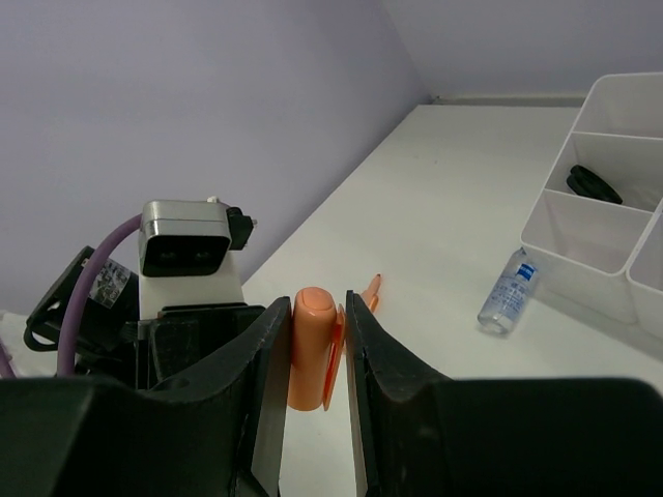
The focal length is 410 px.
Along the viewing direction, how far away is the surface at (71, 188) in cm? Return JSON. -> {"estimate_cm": 62.0}
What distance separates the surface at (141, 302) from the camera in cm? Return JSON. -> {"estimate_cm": 21.9}
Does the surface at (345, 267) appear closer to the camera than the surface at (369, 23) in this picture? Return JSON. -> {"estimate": true}
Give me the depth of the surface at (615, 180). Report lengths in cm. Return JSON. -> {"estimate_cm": 35.4}
